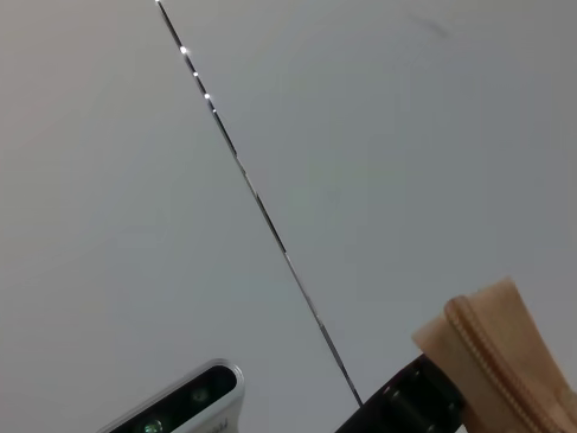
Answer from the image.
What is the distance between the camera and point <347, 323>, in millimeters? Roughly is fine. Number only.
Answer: 726
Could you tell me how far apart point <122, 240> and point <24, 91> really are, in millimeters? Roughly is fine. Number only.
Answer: 169
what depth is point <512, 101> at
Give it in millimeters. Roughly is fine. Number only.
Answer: 725
